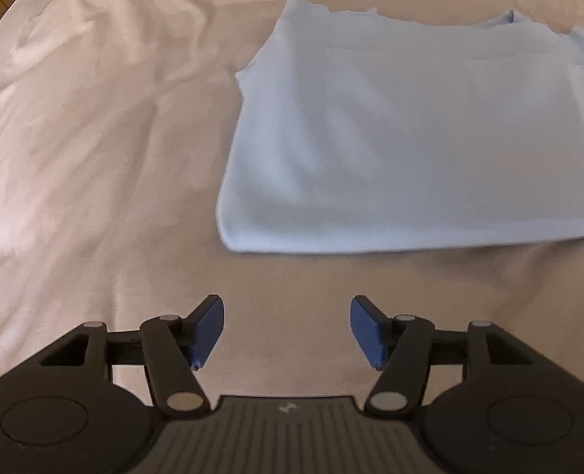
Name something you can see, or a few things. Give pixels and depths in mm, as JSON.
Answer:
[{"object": "pale blue folded shirt", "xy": [436, 139], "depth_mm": 250}, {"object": "beige bedspread", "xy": [100, 116], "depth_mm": 289}]

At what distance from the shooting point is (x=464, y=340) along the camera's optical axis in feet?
0.28

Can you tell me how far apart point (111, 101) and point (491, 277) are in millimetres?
373

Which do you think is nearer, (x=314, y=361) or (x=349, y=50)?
(x=314, y=361)

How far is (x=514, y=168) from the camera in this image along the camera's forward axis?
9.38 inches

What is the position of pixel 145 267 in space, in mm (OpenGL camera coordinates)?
(-112, -24, -250)

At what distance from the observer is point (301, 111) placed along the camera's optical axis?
0.857 feet

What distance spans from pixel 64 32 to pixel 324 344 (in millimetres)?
484

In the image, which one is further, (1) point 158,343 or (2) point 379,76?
(2) point 379,76

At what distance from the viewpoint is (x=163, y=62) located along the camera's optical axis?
0.30m

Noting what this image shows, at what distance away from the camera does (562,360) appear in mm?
196

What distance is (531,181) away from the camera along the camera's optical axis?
0.23 meters

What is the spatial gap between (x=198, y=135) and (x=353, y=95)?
0.447 ft

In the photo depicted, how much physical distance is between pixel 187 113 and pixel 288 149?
0.11 meters

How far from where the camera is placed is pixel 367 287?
0.770ft

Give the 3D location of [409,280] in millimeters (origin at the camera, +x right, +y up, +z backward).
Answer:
(82, -31, -233)

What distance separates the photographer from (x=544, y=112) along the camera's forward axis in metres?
0.26

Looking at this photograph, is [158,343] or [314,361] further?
[314,361]
